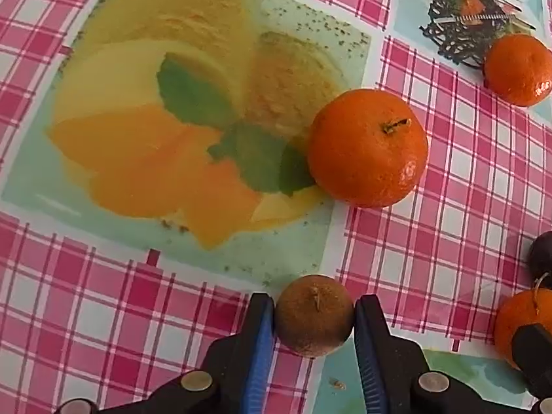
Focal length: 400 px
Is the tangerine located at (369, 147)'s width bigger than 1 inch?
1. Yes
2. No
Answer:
1
